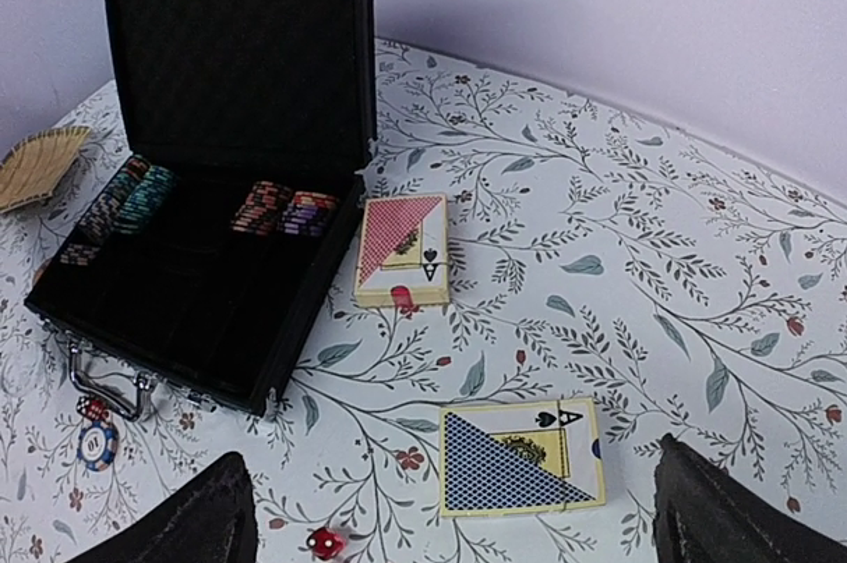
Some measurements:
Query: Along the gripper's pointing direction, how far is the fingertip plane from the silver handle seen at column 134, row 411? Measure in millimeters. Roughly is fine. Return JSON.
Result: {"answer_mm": 143}
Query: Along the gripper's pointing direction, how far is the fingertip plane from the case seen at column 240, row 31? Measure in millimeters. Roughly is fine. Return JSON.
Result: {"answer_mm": 312}
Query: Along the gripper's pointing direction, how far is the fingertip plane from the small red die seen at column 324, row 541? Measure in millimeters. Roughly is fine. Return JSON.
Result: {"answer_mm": 71}
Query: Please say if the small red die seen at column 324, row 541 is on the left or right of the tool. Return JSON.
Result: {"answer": "left"}
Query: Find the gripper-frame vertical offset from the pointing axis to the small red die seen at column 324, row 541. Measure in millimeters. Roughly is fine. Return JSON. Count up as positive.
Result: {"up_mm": -167}
